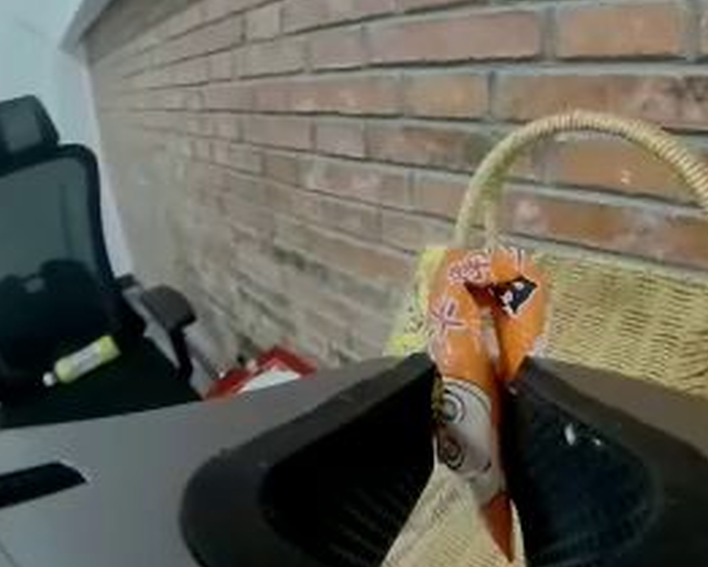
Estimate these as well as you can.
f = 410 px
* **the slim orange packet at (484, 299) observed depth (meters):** 0.10
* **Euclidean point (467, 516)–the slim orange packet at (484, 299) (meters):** 0.31
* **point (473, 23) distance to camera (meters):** 0.32
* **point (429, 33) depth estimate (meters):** 0.36
